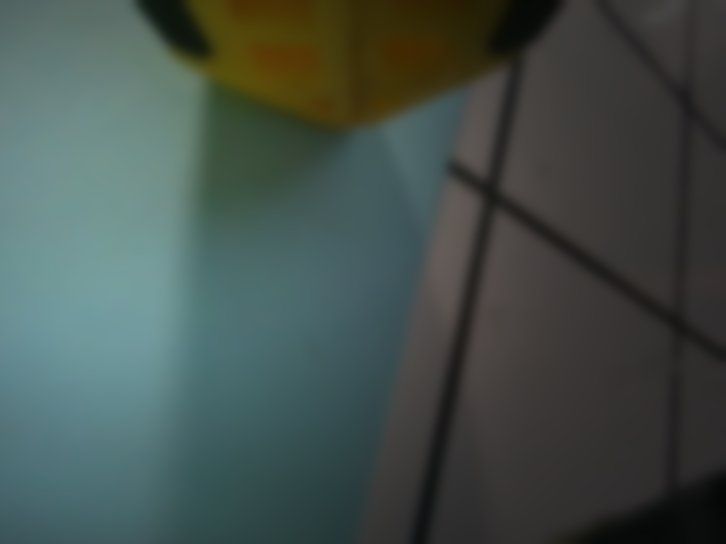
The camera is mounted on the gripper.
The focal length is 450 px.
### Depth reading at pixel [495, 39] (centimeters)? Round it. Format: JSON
{"value_cm": 6}

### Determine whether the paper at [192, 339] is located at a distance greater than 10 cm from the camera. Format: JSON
{"value": false}

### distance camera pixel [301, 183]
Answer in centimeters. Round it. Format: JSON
{"value_cm": 9}

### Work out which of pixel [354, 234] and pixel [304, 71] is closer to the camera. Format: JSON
{"value": "pixel [304, 71]"}

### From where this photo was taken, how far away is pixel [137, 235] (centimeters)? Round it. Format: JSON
{"value_cm": 7}

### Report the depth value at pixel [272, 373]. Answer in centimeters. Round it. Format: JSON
{"value_cm": 8}

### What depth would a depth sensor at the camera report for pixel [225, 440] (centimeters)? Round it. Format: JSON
{"value_cm": 7}

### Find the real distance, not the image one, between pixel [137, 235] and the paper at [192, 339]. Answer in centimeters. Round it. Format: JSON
{"value_cm": 2}

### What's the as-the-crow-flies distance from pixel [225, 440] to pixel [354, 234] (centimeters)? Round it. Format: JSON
{"value_cm": 4}

